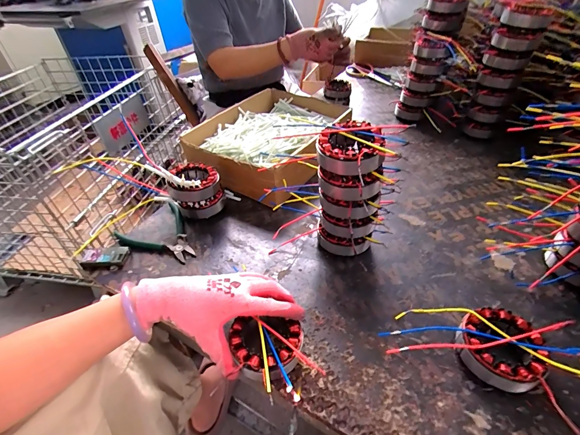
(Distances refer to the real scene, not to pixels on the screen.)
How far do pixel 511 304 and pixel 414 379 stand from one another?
0.181 m

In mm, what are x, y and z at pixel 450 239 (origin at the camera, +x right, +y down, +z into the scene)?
(264, 37, 513)

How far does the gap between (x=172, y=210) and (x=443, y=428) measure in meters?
0.521

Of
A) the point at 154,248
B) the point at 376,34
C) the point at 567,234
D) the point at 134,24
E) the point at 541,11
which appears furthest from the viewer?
the point at 134,24

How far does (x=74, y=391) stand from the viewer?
32.9 cm

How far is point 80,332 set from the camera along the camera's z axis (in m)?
0.313

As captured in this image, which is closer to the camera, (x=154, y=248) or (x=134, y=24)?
(x=154, y=248)

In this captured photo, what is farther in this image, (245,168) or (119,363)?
(245,168)

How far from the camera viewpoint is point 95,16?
4.927 feet

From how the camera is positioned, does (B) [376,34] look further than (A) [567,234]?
Yes

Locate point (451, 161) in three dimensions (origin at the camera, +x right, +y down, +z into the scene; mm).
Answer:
(356, -123, 686)

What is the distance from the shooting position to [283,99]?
78.7 centimetres

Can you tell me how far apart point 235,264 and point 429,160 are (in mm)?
491

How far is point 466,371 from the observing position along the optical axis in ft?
1.173

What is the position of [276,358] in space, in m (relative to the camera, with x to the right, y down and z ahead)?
(-0.014, 0.156, 0.345)

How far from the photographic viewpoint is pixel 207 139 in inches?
26.21

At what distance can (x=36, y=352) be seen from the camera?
0.977 feet

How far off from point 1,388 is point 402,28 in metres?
1.503

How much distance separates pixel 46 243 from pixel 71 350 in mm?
870

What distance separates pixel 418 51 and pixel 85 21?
1.550 meters

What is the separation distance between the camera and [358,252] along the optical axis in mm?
483

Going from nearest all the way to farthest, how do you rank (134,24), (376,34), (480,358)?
1. (480,358)
2. (376,34)
3. (134,24)

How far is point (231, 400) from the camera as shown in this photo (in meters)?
0.701
